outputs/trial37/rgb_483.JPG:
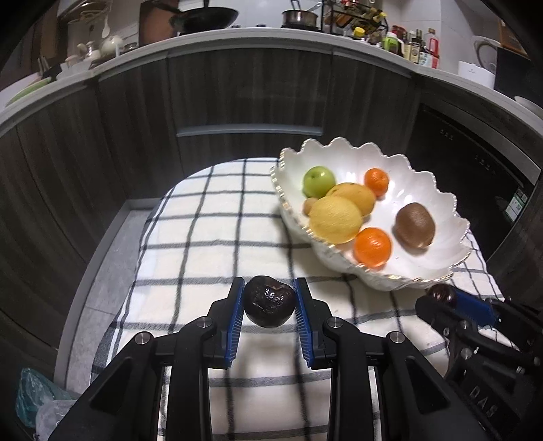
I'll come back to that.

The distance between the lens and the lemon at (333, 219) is 21.3cm.
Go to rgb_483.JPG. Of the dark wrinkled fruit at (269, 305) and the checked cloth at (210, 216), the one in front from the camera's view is the dark wrinkled fruit.
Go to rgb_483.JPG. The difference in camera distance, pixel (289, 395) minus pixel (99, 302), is -48.1cm.
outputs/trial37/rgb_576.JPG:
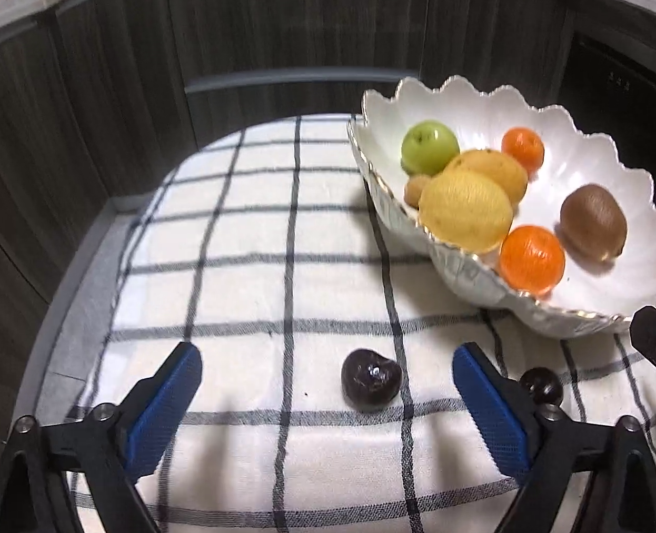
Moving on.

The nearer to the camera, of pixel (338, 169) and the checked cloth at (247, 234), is the checked cloth at (247, 234).
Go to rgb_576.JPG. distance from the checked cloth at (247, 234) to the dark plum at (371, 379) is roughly 14.1cm
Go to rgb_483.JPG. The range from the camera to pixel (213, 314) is 8.7cm.
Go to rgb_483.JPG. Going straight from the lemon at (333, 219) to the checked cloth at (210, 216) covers 16.5cm.
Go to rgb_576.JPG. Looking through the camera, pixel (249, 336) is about 17.7cm away.
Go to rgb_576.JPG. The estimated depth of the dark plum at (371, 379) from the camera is 14.1cm.
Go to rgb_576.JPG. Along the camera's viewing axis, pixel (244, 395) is 15.4cm out.
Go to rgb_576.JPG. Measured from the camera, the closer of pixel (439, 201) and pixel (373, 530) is pixel (373, 530).
